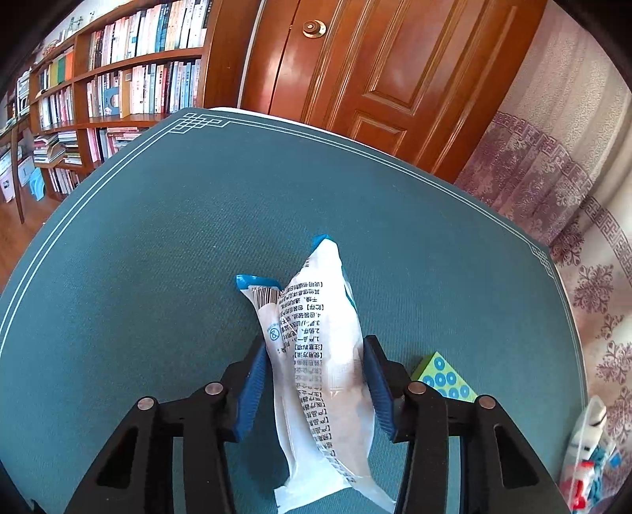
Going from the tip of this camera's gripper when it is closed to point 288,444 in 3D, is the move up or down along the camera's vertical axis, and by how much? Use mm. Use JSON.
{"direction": "down", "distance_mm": 40}

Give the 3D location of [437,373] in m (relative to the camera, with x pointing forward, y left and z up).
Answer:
(0.135, -0.077, -0.061)

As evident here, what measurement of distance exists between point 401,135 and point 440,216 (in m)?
0.620

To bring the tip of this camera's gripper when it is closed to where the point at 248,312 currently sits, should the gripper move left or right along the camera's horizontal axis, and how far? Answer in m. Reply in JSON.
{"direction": "left", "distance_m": 0.042}

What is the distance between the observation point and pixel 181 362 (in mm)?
115

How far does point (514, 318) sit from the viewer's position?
0.682ft

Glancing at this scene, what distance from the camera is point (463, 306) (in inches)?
7.62

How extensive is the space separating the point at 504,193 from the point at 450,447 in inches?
21.93

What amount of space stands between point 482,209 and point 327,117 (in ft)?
2.039

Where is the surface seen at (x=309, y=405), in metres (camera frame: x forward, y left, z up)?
(0.090, 0.004, -0.052)

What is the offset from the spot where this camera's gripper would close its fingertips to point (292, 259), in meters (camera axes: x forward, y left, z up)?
(0.043, 0.018, 0.048)

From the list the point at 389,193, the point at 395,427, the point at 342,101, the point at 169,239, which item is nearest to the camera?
the point at 395,427

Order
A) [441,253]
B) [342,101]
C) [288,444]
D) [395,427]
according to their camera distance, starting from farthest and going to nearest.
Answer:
[342,101] → [441,253] → [288,444] → [395,427]

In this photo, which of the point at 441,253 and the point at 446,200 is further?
the point at 446,200

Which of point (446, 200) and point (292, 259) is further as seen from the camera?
point (446, 200)

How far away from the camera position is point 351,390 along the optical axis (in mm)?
94

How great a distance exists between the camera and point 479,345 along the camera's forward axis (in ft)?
0.573

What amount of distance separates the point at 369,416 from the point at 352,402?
0.040ft

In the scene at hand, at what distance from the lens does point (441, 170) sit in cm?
76.1

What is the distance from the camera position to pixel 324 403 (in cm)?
8.9

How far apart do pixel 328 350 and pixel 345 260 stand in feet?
0.329

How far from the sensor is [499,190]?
0.442 meters

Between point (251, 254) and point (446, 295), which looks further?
point (446, 295)

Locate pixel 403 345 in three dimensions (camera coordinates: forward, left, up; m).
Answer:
(0.157, -0.059, -0.046)

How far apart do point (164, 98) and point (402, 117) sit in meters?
0.837

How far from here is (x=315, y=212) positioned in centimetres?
20.8

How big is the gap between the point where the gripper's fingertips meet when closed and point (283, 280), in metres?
0.051
